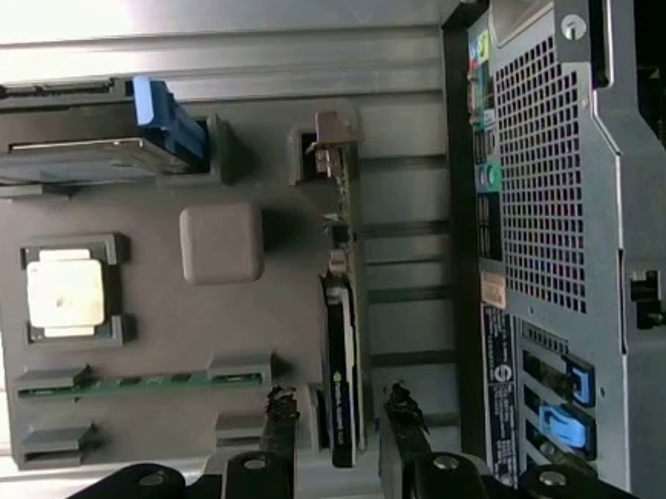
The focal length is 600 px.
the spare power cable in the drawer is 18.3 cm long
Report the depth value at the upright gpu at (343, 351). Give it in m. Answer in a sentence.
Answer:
The distance from the camera to the upright gpu at (343, 351) comes out to 0.285 meters.
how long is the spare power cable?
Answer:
the spare power cable is 18.3 cm long.
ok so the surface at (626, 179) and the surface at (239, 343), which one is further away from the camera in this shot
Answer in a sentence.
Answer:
Ranking the surface at (626, 179) and the surface at (239, 343) by depth, the farther comes out as the surface at (239, 343).
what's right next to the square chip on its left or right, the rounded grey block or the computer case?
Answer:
the rounded grey block
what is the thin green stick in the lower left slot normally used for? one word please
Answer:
memory
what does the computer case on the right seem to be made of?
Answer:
grey metal
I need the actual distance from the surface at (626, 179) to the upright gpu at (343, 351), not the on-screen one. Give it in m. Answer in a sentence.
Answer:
The segment joining the surface at (626, 179) and the upright gpu at (343, 351) has a length of 0.144 meters.
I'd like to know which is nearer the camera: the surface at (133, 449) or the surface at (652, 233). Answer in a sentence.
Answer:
Between the surface at (133, 449) and the surface at (652, 233), the one more in the foreground is the surface at (652, 233).
